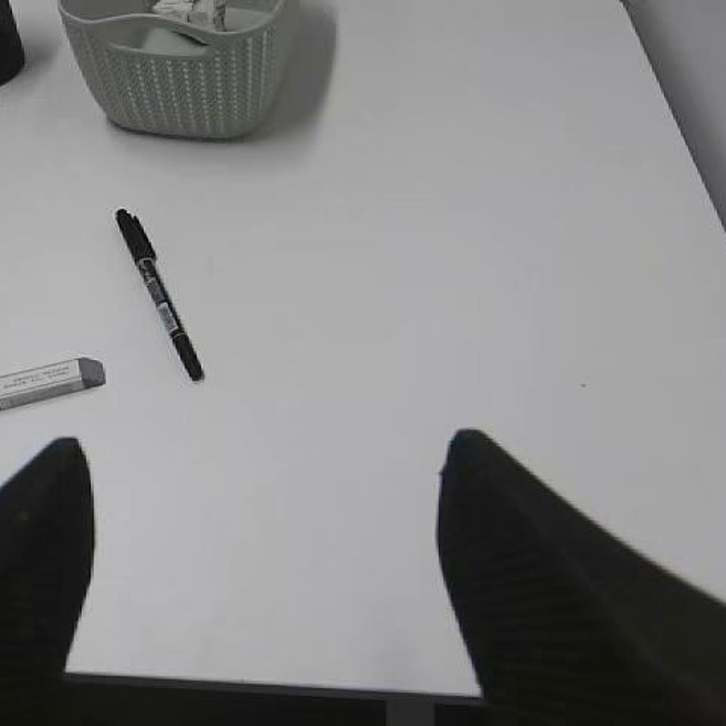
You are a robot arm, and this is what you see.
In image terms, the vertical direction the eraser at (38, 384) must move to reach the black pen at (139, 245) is up.
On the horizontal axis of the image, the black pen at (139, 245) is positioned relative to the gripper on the left.
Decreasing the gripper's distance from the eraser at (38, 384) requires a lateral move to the left.
